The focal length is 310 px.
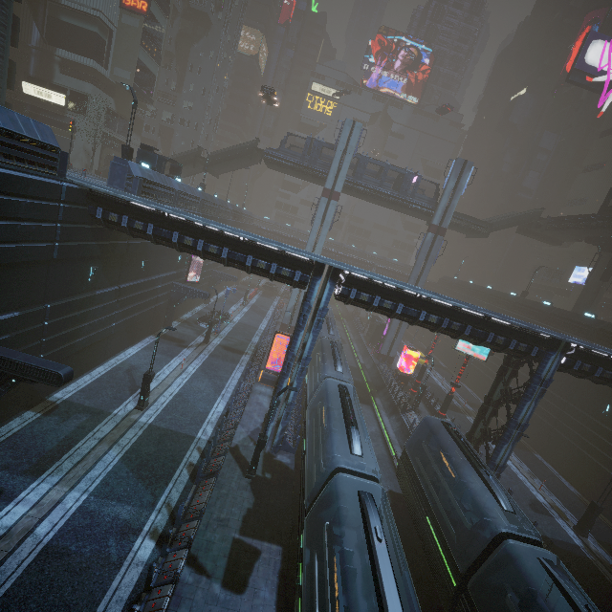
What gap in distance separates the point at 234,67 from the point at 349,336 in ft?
249

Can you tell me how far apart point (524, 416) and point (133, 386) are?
81.2 feet

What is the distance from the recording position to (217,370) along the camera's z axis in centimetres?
2627

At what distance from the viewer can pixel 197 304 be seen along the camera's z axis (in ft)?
133

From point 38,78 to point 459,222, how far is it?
181 feet

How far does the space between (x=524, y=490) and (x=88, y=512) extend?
93.4 feet

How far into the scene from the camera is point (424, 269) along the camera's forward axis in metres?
39.5

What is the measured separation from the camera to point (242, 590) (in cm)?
1145

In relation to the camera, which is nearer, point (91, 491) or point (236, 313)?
point (91, 491)

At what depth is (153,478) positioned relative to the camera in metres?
14.7

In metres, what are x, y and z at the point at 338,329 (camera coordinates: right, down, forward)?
(6.05, 4.30, 56.16)

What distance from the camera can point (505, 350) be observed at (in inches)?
680

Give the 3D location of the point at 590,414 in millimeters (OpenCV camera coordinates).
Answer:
(25087, 9571, 26984)

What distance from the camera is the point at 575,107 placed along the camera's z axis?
61.8 m

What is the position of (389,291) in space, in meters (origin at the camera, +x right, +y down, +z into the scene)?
(4.45, -0.79, 16.27)

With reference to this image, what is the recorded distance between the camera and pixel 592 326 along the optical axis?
2934 cm

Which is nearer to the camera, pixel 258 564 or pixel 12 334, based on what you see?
pixel 258 564

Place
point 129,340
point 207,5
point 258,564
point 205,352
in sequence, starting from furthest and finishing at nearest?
1. point 207,5
2. point 205,352
3. point 129,340
4. point 258,564

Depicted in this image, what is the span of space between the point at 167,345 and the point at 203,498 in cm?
1682

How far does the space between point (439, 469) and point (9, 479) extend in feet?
66.3

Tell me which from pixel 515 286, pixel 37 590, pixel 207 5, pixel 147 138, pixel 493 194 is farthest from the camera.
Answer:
pixel 493 194

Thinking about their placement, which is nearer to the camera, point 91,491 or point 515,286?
point 91,491

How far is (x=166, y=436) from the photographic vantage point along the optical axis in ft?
57.3
